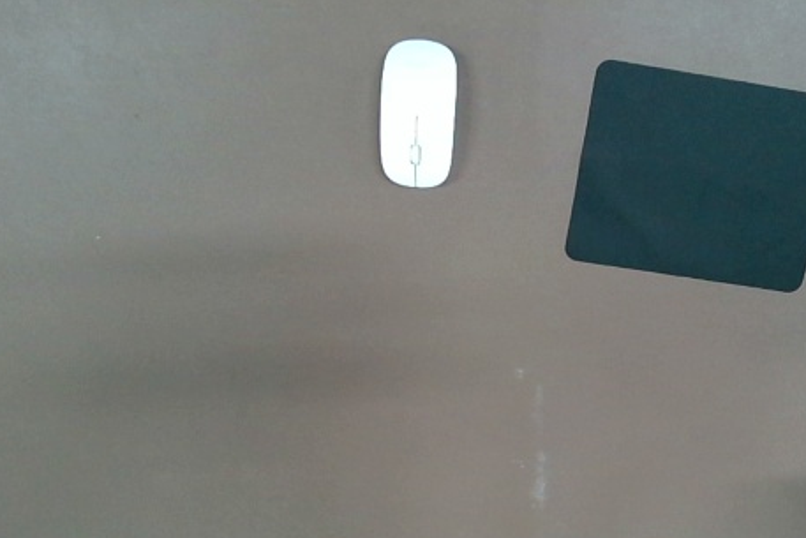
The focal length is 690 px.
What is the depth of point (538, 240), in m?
0.58
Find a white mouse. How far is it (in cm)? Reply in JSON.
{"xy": [418, 78], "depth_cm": 52.7}
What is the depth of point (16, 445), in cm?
63.1
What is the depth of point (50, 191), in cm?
56.6
